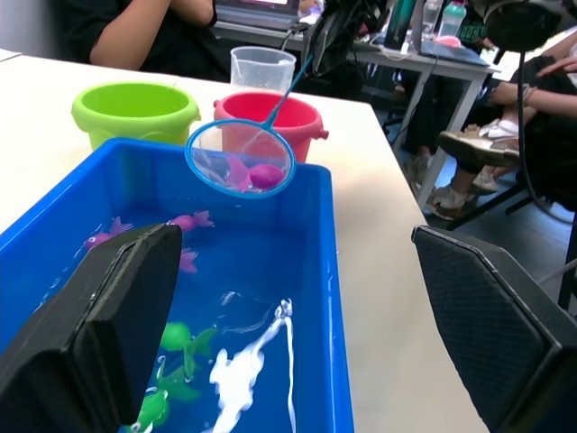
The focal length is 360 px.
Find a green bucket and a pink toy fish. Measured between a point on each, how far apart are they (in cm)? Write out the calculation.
Green bucket: pixel (169, 116), depth ≈ 32.3 cm
Pink toy fish: pixel (203, 220), depth ≈ 32.3 cm
Difference in the image plane ≈ 10.0 cm
Depth difference = 32.3 − 32.3 = 0.0 cm
Distance = √(difference in the image plane² + depth difference²) = √(10.0² + 0.0²) = 10.0 cm
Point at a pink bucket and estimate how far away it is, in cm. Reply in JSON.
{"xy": [257, 108], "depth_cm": 40.6}
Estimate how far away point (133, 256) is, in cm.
7.0
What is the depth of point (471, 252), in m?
0.075
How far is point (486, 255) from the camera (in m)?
0.073
